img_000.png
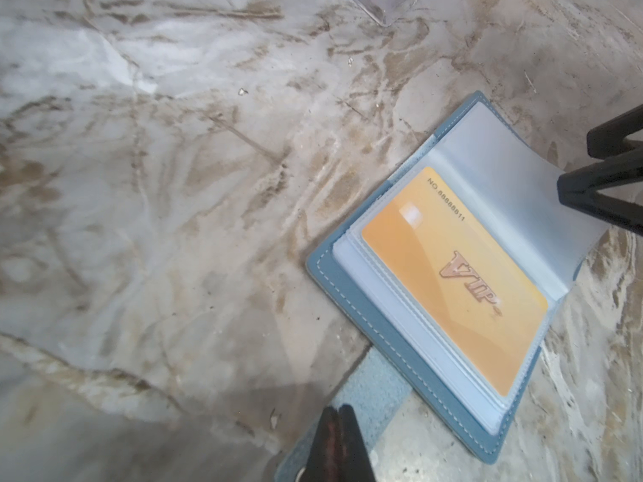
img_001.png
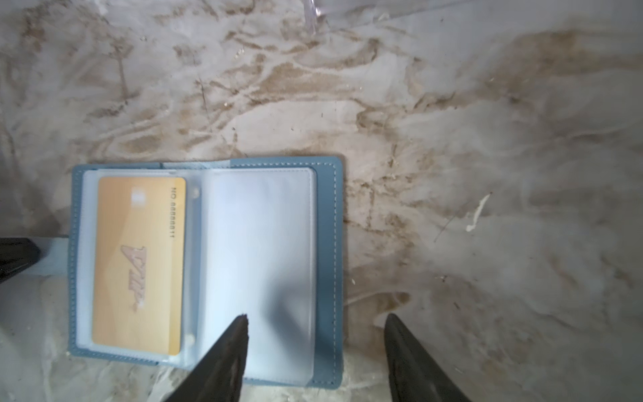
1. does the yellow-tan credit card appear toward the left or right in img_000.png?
right
